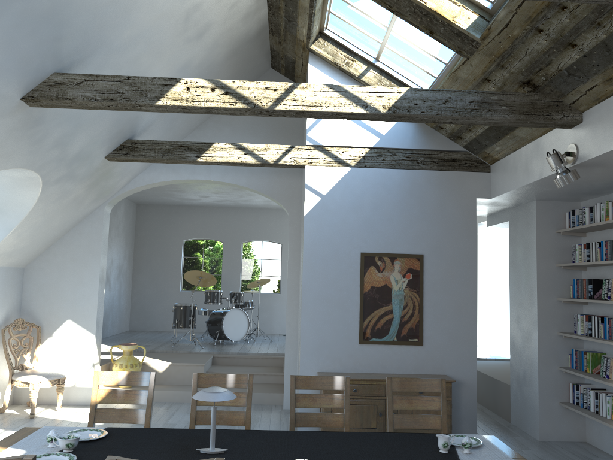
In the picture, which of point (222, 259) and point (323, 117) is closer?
point (323, 117)

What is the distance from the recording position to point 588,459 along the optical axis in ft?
17.8

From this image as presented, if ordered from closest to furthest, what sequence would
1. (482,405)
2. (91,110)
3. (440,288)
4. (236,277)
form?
(91,110), (440,288), (482,405), (236,277)

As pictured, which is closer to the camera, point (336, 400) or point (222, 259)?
point (336, 400)

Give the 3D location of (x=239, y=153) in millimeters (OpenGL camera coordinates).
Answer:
(-786, 905, -6249)

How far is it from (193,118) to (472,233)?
3904 mm

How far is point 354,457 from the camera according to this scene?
2994 mm

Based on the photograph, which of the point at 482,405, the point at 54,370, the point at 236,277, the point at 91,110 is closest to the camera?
the point at 91,110

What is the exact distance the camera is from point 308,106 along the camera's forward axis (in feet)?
14.1

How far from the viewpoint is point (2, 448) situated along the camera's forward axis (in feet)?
9.78

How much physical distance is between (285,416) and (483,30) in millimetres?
5033

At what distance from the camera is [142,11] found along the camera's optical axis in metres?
4.41

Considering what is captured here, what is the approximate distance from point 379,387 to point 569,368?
7.42 feet

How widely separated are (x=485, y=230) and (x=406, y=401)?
778 centimetres

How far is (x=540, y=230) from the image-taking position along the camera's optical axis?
6.29m

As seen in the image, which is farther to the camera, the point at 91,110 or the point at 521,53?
the point at 91,110

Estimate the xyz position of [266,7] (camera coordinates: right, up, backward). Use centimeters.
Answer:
(-45, 250, -597)

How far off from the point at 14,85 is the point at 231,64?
3.01m

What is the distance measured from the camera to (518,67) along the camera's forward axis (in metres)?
4.34

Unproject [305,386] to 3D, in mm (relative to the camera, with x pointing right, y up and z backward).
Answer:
(-7, -1202, -4093)

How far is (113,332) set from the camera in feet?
36.5

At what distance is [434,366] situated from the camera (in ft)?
20.0

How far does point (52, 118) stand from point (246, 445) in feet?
11.1
